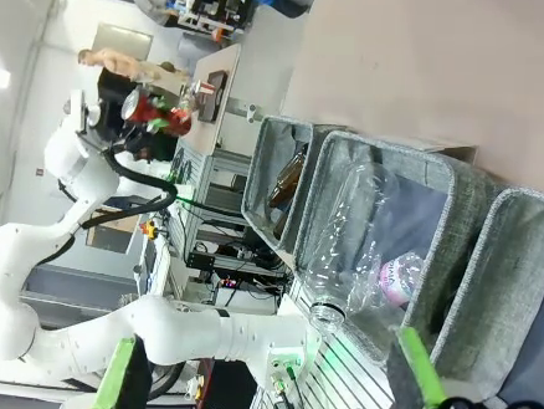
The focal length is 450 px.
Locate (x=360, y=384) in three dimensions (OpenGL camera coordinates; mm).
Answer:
(171, -339, -795)

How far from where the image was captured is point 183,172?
2644 mm

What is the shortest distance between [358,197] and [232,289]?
6.317 feet

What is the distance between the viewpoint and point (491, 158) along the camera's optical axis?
46.8 centimetres

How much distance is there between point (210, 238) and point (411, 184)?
208.7 cm

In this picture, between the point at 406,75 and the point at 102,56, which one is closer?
the point at 406,75

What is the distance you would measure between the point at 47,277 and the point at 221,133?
4.041 m

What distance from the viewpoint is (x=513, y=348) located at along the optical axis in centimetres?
37.2

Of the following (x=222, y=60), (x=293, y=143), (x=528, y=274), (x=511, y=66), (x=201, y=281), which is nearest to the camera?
(x=528, y=274)

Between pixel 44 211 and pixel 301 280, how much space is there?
535.5 cm

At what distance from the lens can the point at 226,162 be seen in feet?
8.609

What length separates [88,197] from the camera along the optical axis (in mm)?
919

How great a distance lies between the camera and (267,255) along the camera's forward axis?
2.595 metres

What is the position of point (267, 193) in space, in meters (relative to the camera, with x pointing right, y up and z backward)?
(-0.009, 0.024, -0.973)

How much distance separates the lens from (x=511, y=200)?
0.338 m

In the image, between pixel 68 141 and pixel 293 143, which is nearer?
pixel 68 141

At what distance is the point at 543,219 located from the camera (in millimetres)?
360

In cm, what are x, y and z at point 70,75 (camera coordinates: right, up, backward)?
(-244.0, 159.5, -495.1)

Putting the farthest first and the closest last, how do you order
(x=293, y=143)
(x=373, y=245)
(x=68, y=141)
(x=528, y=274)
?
(x=293, y=143)
(x=68, y=141)
(x=373, y=245)
(x=528, y=274)

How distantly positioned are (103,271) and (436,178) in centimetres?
560.0

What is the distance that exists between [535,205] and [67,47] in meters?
5.618

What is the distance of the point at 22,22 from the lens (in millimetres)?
4002
